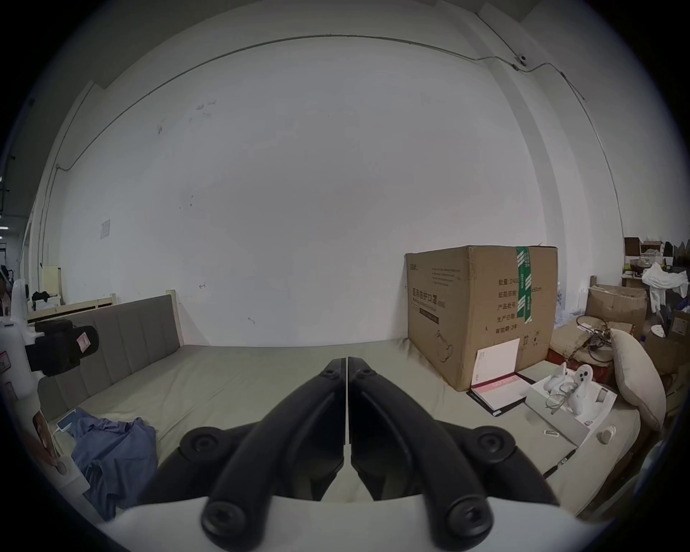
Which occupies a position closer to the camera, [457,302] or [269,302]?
[457,302]

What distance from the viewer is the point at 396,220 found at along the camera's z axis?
112.4 cm

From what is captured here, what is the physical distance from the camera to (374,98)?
3.508 feet

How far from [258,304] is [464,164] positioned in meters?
1.617

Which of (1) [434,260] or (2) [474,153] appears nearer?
(1) [434,260]

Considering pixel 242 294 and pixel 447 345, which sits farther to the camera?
pixel 242 294

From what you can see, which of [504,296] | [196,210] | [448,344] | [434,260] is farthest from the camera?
[196,210]

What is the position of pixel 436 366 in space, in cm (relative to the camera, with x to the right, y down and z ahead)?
(38.9, 38.3, 76.3)

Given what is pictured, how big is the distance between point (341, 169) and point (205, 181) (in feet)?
2.985

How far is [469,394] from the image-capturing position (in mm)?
533

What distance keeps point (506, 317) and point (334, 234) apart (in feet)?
3.008

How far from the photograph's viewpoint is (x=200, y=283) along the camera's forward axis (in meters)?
1.093

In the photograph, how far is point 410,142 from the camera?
43.09 inches

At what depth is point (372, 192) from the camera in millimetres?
1110

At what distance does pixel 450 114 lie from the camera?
1.083 m

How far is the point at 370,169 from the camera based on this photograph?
110.1 centimetres

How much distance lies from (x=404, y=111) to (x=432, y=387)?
1.615 m

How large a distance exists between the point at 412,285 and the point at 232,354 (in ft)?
3.549

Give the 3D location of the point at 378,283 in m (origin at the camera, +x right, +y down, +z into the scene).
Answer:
(0.193, 0.042, 1.142)

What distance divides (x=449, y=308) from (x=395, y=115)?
4.210 feet

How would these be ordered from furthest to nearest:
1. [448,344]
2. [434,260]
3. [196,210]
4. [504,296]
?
[196,210] → [434,260] → [448,344] → [504,296]

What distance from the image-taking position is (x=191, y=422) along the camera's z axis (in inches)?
16.03

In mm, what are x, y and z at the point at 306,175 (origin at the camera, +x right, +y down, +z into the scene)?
(-224, -591, 1091)
